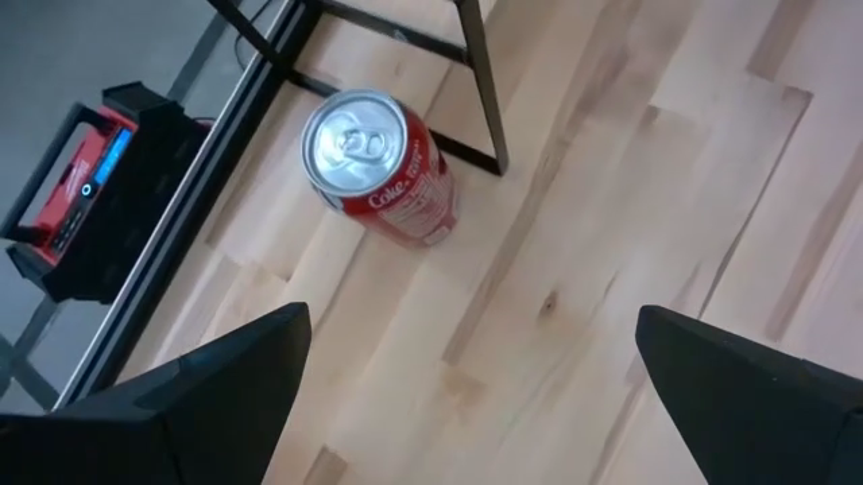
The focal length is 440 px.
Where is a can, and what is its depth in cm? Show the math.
Location: (379, 173)
Opposite edges: (356, 219), (414, 112)
Apparent size = √((414 - 356)² + (219 - 112)²) = 122 px
Physical size ≈ 6.0 cm
Depth = focal length · physical size / apparent size = 440 · 6.0 / 122 = 21.6 cm
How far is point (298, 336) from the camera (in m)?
0.098
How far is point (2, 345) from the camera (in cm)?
152.6
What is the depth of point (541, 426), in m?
0.289
